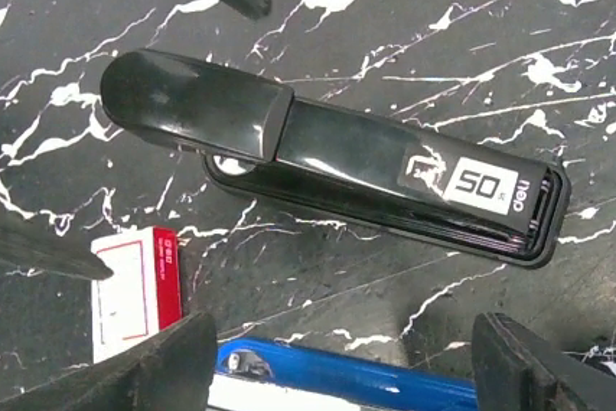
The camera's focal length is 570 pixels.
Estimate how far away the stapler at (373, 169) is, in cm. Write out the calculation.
Real size ≈ 15.9 cm
Opposite edges: (100, 93), (562, 222)
Size in pixels = √((562 - 100)² + (222 - 93)²) = 480 px
Distance = focal length · real size / size in pixels = 570 · 15.9 / 480 = 18.9 cm
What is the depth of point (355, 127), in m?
0.173
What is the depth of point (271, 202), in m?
0.245
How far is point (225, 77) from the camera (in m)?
0.174
